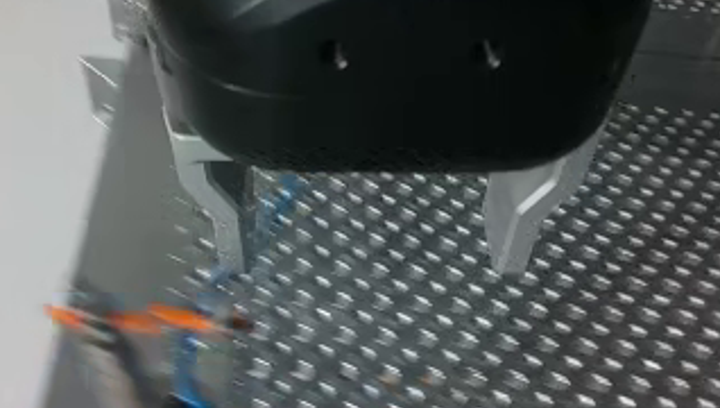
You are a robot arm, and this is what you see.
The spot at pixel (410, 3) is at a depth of seven centimetres.
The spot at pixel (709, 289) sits thirty-nine centimetres from the camera.
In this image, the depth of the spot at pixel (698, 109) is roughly fifty centimetres.
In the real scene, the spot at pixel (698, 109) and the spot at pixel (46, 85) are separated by forty-five centimetres, point to point.
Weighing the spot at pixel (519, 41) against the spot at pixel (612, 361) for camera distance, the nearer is the spot at pixel (519, 41).
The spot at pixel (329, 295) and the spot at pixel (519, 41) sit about twenty-eight centimetres from each other.
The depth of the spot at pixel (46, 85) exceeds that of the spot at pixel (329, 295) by eleven centimetres.
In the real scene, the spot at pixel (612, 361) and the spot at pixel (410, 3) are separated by thirty-one centimetres, point to point.
